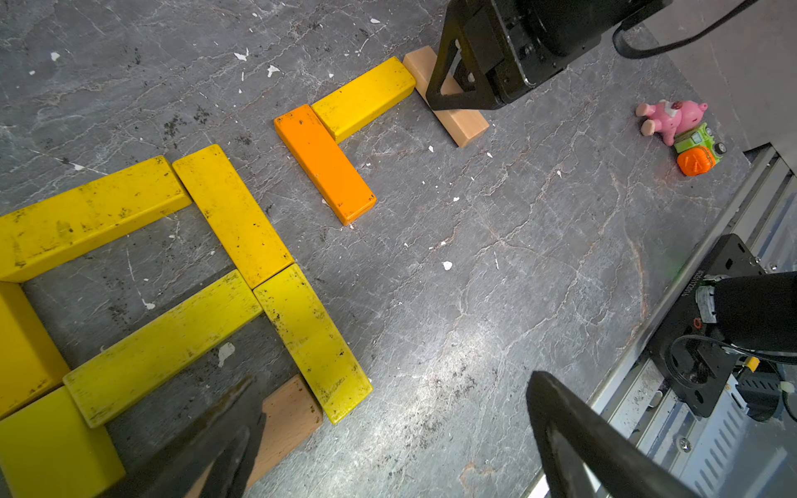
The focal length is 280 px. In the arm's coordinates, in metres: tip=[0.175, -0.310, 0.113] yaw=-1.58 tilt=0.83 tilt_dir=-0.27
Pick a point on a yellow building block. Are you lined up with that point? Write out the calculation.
Yellow building block: at (355, 104)
Where the gripper would land if lowered vertically: (361, 370)
Offset right in the image: about -0.012 m
Offset up in the image: about 0.181 m
Image right, in the arm's axes = (cos(yaw), sin(yaw)) = (cos(-1.58), sin(-1.58)) = (-0.009, -1.000)
Image up, in the arm's axes = (-sin(yaw), cos(yaw)) = (1.000, -0.009)
Move = offset right * image right + offset up * image up = -0.012 * (-0.009, -1.000) + 0.181 * (1.000, -0.009) = (0.181, 0.010) m
New position = tip + move = (0.175, -0.310) + (0.181, 0.010) = (0.356, -0.300) m
Distance to move = sqrt(0.181^2 + 0.010^2) = 0.181 m
Lined up (within 0.02 m)? 0.181 >= 0.02, so no
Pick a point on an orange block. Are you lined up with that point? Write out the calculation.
Orange block: at (338, 182)
Where the gripper would land if lowered vertically: (361, 370)
Offset right in the image: about -0.020 m
Offset up in the image: about 0.118 m
Image right, in the arm's axes = (cos(yaw), sin(yaw)) = (cos(-1.58), sin(-1.58)) = (-0.009, -1.000)
Image up, in the arm's axes = (-sin(yaw), cos(yaw)) = (1.000, -0.009)
Move = offset right * image right + offset up * image up = -0.020 * (-0.009, -1.000) + 0.118 * (1.000, -0.009) = (0.118, 0.019) m
New position = tip + move = (0.175, -0.310) + (0.118, 0.019) = (0.293, -0.291) m
Distance to move = sqrt(0.118^2 + 0.019^2) = 0.120 m
Lined up (within 0.02 m)? 0.120 >= 0.02, so no
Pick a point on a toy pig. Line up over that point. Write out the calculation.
Toy pig: at (673, 118)
Where the gripper would land if lowered vertically: (361, 370)
Offset right in the image: about 0.346 m
Offset up in the image: about 0.236 m
Image right, in the arm's axes = (cos(yaw), sin(yaw)) = (cos(-1.58), sin(-1.58)) = (-0.009, -1.000)
Image up, in the arm's axes = (-sin(yaw), cos(yaw)) = (1.000, -0.009)
Move = offset right * image right + offset up * image up = 0.346 * (-0.009, -1.000) + 0.236 * (1.000, -0.009) = (0.233, -0.348) m
New position = tip + move = (0.175, -0.310) + (0.233, -0.348) = (0.408, -0.658) m
Distance to move = sqrt(0.233^2 + (-0.348)^2) = 0.419 m
Lined up before moving (within 0.02 m)? 0.419 >= 0.02, so no
